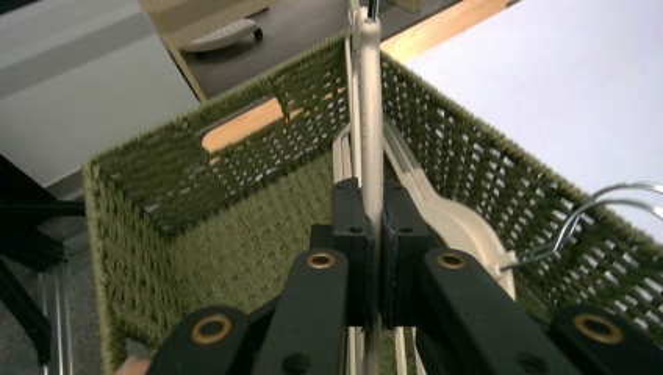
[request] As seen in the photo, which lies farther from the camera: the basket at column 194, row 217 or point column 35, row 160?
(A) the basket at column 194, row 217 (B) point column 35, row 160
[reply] B
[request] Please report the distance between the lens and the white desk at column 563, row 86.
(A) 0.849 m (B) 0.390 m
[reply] B
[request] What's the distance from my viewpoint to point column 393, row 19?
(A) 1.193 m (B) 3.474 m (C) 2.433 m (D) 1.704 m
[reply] D
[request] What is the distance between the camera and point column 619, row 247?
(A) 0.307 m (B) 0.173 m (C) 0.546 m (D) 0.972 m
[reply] B
